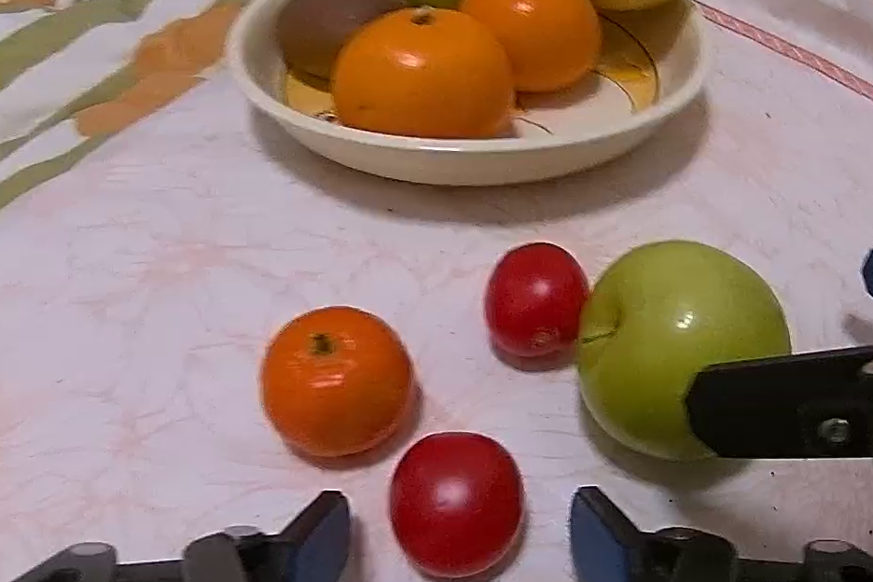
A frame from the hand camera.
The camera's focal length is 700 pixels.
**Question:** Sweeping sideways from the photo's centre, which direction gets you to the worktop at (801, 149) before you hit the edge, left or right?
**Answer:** right

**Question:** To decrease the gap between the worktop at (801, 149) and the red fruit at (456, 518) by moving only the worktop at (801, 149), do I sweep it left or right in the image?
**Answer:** left

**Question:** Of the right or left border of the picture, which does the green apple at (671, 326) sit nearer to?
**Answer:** right

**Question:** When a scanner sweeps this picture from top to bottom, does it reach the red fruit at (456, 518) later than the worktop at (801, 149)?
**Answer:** yes

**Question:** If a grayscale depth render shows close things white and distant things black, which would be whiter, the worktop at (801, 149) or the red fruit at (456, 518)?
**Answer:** the red fruit

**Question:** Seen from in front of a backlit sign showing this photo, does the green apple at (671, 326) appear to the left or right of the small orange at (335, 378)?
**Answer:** right

